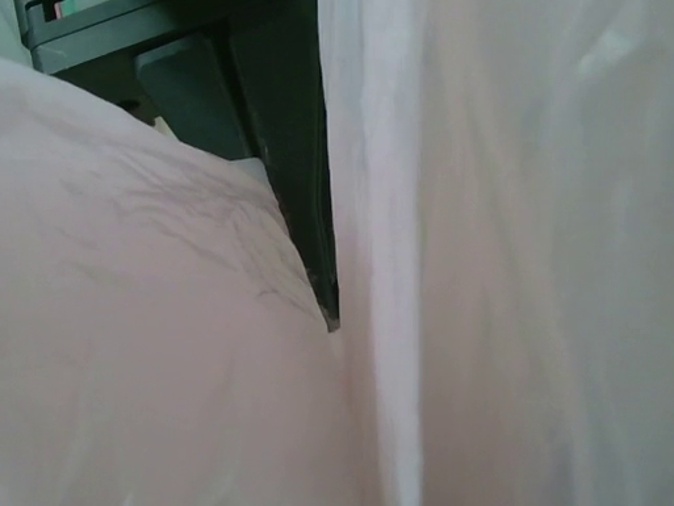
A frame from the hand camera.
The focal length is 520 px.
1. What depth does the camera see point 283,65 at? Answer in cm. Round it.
It's roughly 12 centimetres from the lens.
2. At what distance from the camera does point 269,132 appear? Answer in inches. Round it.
That's 5 inches.
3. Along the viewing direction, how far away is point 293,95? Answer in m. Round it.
About 0.12 metres.
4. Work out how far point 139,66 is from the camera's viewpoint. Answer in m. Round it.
That's 0.12 metres.
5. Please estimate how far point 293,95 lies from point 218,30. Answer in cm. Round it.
Somewhere around 2 centimetres.
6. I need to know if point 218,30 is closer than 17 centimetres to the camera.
yep
